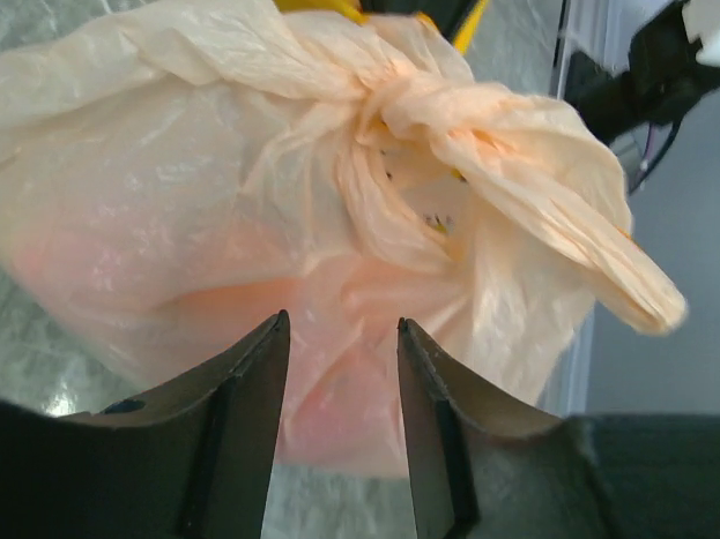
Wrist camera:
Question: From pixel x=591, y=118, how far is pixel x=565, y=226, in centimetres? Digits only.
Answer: 41.4

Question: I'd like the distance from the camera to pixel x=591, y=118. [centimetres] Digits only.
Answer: 49.0

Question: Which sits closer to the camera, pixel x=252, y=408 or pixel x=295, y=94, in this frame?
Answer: pixel x=252, y=408

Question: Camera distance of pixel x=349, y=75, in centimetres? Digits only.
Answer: 17.9

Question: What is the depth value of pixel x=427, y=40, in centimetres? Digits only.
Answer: 18.2

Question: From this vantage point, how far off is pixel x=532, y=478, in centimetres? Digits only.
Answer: 4.5

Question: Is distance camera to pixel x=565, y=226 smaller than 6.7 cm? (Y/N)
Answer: N.

